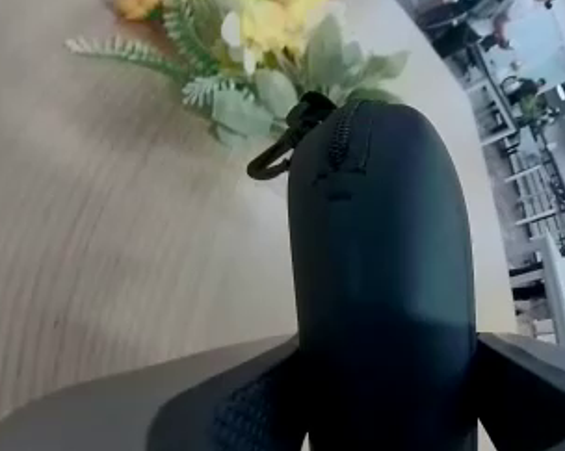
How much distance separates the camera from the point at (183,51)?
167 mm.
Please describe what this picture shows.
A dark zippered case with a black clip is held between gripper fingers above a light wooden table with yellow flowers and green leaves, with a blurry room in the background.
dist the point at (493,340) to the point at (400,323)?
43 mm.
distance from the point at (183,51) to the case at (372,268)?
175 mm.
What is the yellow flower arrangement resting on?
The yellow flower arrangement is resting on the table.
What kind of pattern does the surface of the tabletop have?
A wood-grain pattern
